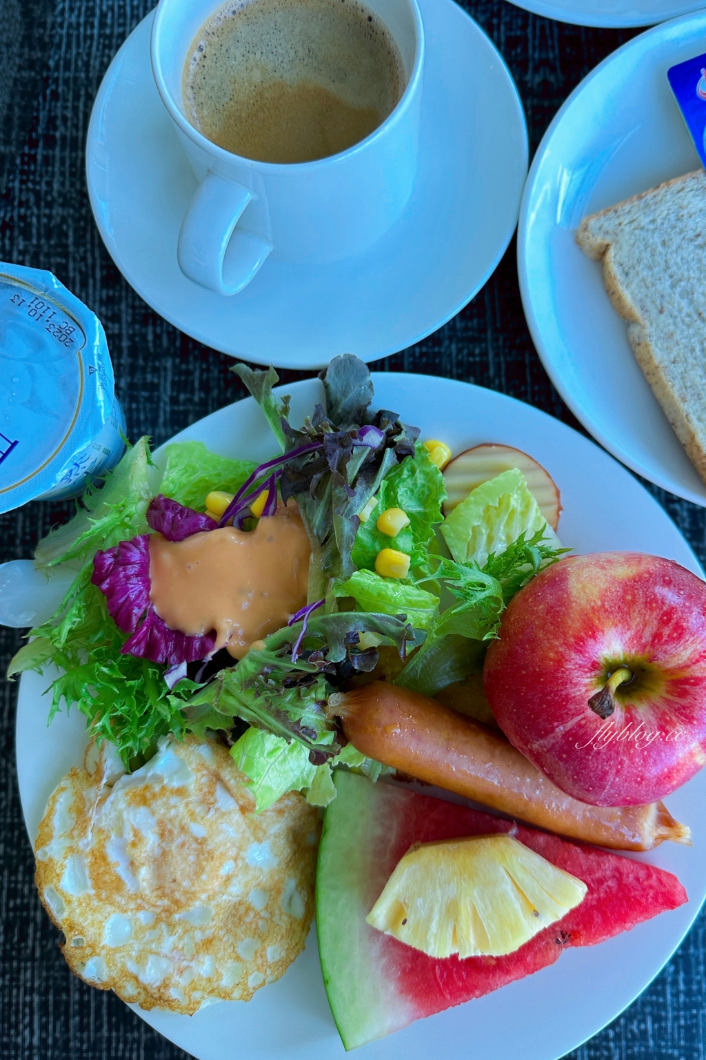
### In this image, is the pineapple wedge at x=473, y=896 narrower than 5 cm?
Yes

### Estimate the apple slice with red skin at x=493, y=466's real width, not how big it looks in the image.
3.8 cm

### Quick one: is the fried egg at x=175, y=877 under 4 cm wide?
No

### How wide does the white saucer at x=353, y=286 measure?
13.6 cm

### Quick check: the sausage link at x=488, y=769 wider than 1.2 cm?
Yes

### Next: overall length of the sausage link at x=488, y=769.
12.4 cm

